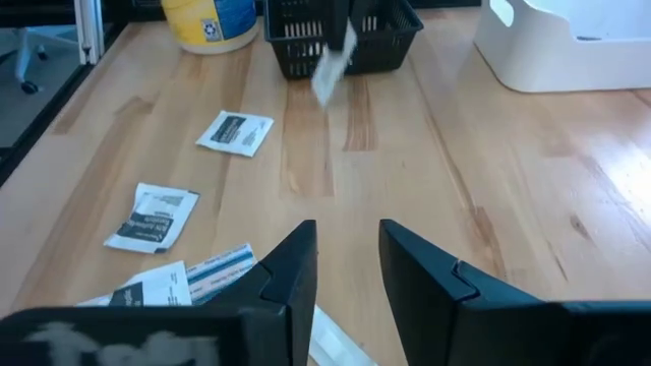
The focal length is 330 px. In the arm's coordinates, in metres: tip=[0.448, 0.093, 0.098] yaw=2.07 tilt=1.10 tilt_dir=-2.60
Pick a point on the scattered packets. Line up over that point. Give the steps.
Scattered packets: at (153, 216)
Where the gripper would land: (358, 339)
Offset right in the picture ≈ -0.146 m
Offset up in the picture ≈ 0.084 m
Picture right, in the arm's axes = (cos(yaw), sin(yaw)) = (cos(2.07), sin(2.07)) = (-0.479, 0.878)
Picture up, in the arm's axes = (-sin(yaw), cos(yaw)) = (-0.878, -0.479)
Move = offset right × picture right + offset up × picture up = -0.146 × (-0.479, 0.878) + 0.084 × (-0.878, -0.479) = (-0.004, -0.168) m
Target = tip + move = (0.448, 0.093) + (-0.004, -0.168) = (0.444, -0.075) m
Distance to move = √((-0.004)² + (-0.168)²) = 0.168 m
Lined up already (within 0.02 m)? 0.168 ≥ 0.02, so no
